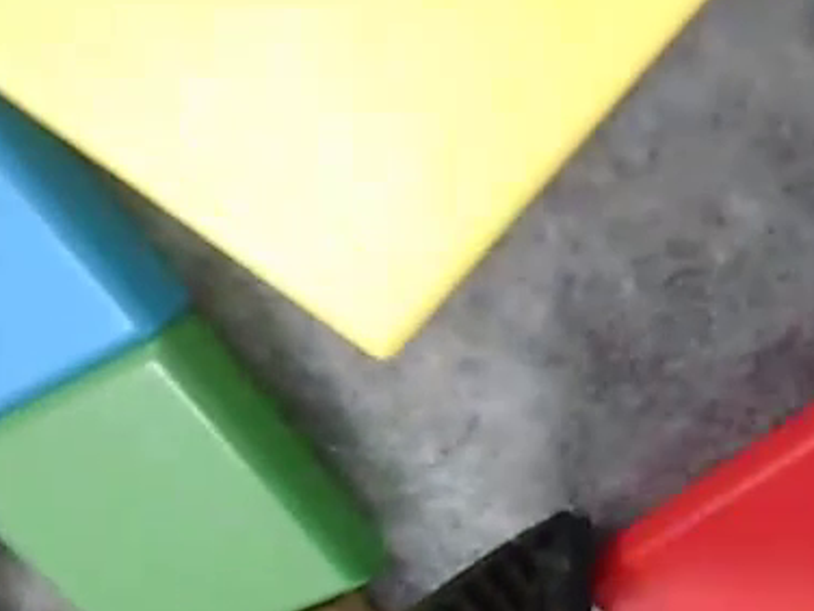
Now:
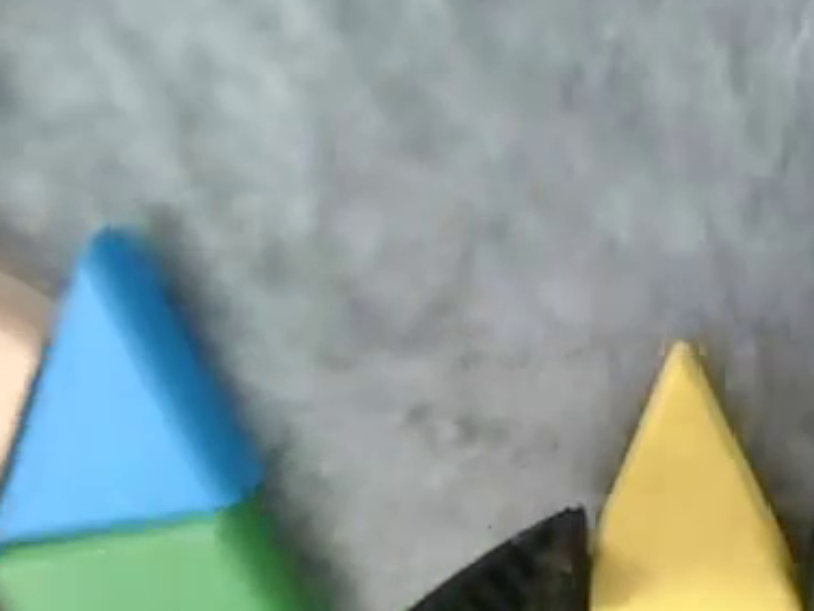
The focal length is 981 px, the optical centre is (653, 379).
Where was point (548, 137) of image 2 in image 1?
out of view
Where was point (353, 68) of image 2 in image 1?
out of view
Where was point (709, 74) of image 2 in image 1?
out of view
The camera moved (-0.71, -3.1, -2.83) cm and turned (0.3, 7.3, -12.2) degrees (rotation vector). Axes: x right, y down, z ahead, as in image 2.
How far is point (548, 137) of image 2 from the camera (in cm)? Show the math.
In image 1: out of view, so can't triangulate
Estimated depth: about 10.3 cm
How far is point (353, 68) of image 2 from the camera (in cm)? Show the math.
In image 1: out of view, so can't triangulate
Estimated depth: about 10.0 cm
